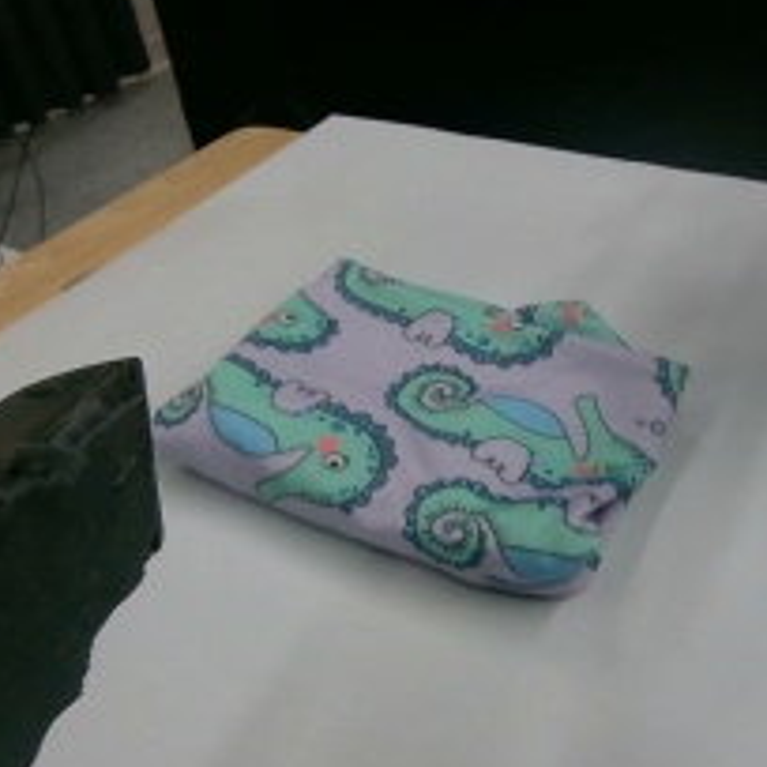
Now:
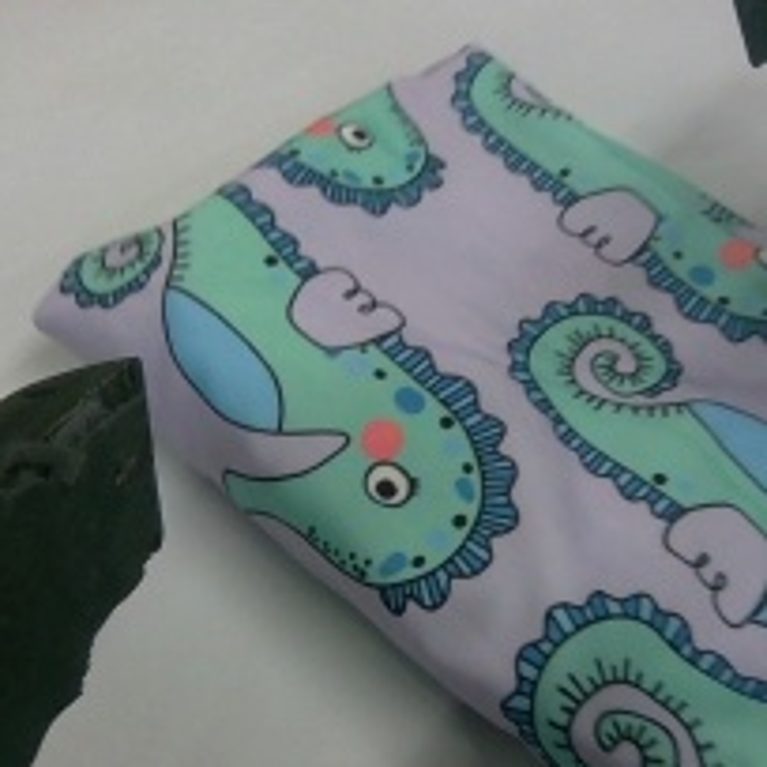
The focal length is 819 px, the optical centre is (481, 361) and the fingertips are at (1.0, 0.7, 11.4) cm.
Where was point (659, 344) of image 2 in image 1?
[465, 378]
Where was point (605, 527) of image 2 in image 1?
[441, 456]
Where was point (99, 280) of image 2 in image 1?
[173, 413]
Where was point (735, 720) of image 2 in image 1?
[505, 510]
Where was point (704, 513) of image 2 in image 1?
[491, 441]
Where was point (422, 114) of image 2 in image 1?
[321, 300]
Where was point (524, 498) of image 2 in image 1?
[399, 452]
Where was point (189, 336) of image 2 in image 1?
[225, 424]
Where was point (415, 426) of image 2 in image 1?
[343, 436]
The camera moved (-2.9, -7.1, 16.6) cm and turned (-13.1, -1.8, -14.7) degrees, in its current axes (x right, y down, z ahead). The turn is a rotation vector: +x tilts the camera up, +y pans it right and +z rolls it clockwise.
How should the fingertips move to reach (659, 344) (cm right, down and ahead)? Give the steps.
Same point in image 1: (465, 378)
Lens distortion: small
Without the rotation = (465, 378) rotated by (13.1, 1.8, 14.7) degrees = (511, 189)
Disparity in y = 189 - 344 = -155 px
Pixels from centre = 189 - 361 = -172 px
Depth = (focal length × move down - pixels from centre × move ahead) / disparity = (819 × (-7.1) - (-172) × 16.6) / (-155) = (-5814.9 - (-2855.2)) / (-155) = -2959.7 / (-155) = 19.1 cm
Right of the camera = (x - centre x) × depth / focal length = (659 - 481) × 19.1 / 819 = 4.2 cm
Down from the camera = (y - centre y) × depth / focal length = (344 - 361) × 19.1 / 819 = -0.4 cm
Offset = (right, down, depth) - fingertips = (4.2, -0.4, 19.1) - (1.0, 0.7, 11.4) = (3.2, -1.1, 7.7) cm
If I closed now, would that point be between the fingertips? no
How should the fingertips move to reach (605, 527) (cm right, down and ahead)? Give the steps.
Same point in image 1: (441, 456)
Lens distortion: small
Without the rotation = (441, 456) rotated by (13.1, 1.8, 14.7) degrees = (468, 260)
Disparity in y = 260 - 527 = -267 px
Pixels from centre = 260 - 361 = -101 px
Depth = (focal length × move down - pixels from centre × move ahead) / disparity = (819 × (-7.1) - (-101) × 16.6) / (-267) = (-5814.9 - (-1676.6)) / (-267) = -4138.3 / (-267) = 15.5 cm
Right of the camera = (x - centre x) × depth / focal length = (605 - 481) × 15.5 / 819 = 2.3 cm
Down from the camera = (y - centre y) × depth / focal length = (527 - 361) × 15.5 / 819 = 3.1 cm
Offset = (right, down, depth) - fingertips = (2.3, 3.1, 15.5) - (1.0, 0.7, 11.4) = (1.3, 2.4, 4.1) cm
If I closed now, would that point be between the fingertips? no
